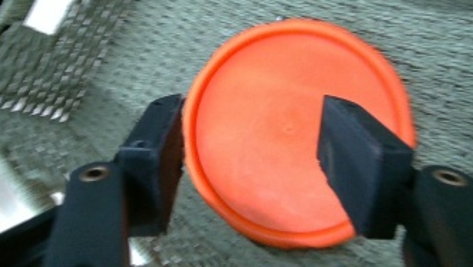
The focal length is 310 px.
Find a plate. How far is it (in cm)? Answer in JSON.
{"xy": [288, 131], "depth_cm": 21.6}
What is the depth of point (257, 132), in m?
0.224
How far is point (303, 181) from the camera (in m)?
0.201
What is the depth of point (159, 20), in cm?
33.2
